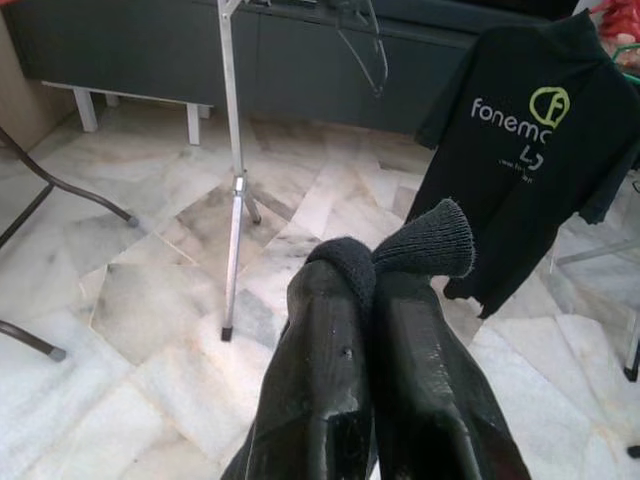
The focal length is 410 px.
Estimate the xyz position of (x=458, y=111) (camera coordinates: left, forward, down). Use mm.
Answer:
(-290, 867, -275)

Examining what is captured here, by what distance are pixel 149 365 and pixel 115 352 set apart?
0.280 feet

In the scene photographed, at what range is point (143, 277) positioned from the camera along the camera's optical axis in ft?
3.546

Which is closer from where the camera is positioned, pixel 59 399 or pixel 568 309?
pixel 59 399

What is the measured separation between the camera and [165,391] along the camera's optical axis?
870 mm

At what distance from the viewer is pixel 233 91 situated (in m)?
0.783

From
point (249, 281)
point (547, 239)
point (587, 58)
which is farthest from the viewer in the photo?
point (249, 281)

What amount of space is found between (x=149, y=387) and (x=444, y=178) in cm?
80.6

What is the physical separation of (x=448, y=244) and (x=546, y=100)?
77.2cm

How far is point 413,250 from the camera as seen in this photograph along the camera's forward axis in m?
0.092

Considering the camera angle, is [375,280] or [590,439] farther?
[590,439]

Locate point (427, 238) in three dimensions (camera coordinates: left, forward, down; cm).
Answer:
(-2.4, 9.3, 0.0)

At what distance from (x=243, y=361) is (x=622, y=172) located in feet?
2.724

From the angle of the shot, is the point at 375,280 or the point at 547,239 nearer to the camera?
the point at 375,280

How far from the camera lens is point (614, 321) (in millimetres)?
1240

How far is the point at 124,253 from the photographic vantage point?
1.133m

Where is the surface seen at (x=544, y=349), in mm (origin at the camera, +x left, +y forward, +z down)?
(-609, 1114, 300)

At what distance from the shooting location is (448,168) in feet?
3.085

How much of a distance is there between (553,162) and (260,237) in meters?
0.825

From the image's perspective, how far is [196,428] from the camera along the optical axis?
82.6cm

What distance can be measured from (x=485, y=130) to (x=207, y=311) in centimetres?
77.3

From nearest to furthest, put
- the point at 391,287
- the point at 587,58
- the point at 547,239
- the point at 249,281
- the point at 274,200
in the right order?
the point at 391,287
the point at 587,58
the point at 547,239
the point at 249,281
the point at 274,200

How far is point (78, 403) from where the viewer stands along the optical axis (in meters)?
0.826
